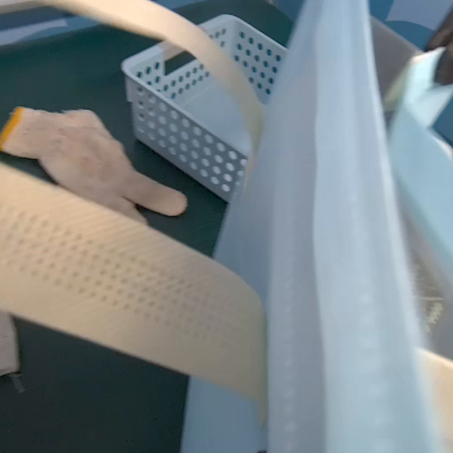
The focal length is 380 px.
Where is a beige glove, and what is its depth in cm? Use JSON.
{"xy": [68, 140], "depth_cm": 39.7}
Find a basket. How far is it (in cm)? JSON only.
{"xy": [184, 114], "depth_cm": 38.0}
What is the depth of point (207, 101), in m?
0.513
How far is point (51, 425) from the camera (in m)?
0.274
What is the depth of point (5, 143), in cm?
37.6
